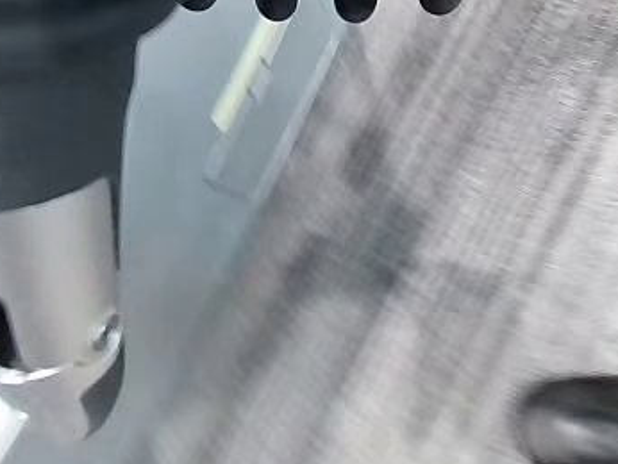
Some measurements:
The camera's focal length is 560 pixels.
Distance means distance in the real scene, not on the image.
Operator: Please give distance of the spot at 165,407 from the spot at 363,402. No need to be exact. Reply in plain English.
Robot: The distance separating the spot at 165,407 and the spot at 363,402 is roughly 0.16 meters.
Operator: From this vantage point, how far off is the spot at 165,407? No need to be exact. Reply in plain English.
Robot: Relative to the camera, the spot at 165,407 sits at a depth of 0.47 meters.
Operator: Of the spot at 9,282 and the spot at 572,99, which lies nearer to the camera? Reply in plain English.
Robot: From the camera's viewpoint, the closer of the spot at 9,282 and the spot at 572,99 is the spot at 9,282.
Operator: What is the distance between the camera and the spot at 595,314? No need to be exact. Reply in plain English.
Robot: In camera coordinates, the spot at 595,314 has a depth of 0.42 meters.
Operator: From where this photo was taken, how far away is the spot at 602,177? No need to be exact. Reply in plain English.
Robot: From the look of it, the spot at 602,177 is 0.42 meters from the camera.
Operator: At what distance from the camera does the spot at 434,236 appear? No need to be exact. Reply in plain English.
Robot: The camera depth at the spot at 434,236 is 0.44 meters.
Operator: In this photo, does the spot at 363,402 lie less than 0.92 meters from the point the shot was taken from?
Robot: Yep
